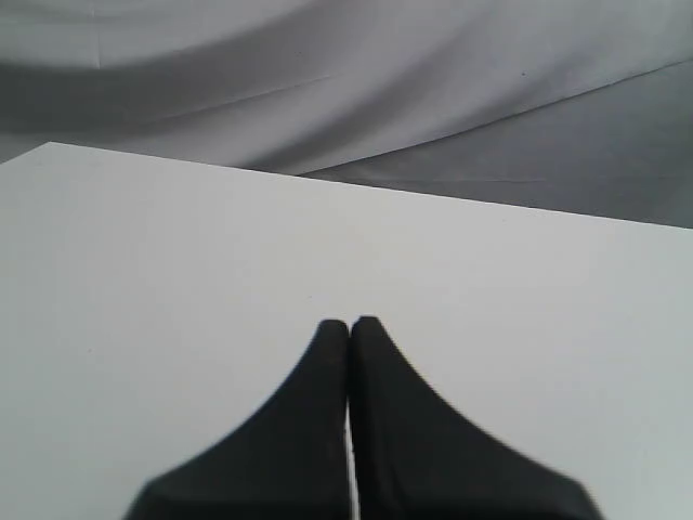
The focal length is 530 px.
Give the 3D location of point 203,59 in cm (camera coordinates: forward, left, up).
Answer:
(106.7, 28.2, 35.2)

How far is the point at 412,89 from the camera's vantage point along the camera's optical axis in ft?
3.636

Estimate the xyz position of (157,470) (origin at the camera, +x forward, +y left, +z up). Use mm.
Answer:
(321, 112, -140)

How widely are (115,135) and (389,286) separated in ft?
2.982

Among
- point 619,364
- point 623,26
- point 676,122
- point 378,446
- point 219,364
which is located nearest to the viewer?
point 378,446

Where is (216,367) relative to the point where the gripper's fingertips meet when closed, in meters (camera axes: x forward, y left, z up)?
(0.278, 0.097, -0.066)

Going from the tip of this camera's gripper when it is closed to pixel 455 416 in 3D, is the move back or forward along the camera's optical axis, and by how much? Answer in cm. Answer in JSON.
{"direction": "back", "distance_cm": 4.2}

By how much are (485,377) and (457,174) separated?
2.739 feet

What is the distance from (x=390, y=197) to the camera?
681 millimetres

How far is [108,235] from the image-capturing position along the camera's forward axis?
55.7 centimetres

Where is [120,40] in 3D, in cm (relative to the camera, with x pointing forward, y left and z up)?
(106.3, 44.2, 38.5)

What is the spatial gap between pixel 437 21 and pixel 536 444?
0.862 m

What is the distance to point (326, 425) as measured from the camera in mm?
74

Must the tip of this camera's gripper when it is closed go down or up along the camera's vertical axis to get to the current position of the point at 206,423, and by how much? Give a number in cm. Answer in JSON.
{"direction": "down", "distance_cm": 9.1}

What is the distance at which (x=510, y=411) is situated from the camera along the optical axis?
0.376 metres

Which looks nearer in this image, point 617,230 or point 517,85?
point 617,230

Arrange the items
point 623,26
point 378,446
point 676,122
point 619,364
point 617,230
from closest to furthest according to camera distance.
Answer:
1. point 378,446
2. point 619,364
3. point 617,230
4. point 623,26
5. point 676,122

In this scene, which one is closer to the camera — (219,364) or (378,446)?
(378,446)

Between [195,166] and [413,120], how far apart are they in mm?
572

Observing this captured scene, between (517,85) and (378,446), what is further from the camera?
(517,85)

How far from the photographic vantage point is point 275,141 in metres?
1.178

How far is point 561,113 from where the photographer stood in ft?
3.569

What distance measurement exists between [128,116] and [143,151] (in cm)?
8.6

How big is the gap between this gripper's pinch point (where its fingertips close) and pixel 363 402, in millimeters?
32

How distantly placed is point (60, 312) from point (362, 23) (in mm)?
797

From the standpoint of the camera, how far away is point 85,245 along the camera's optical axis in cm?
53.8

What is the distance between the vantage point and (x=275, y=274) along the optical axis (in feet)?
1.678
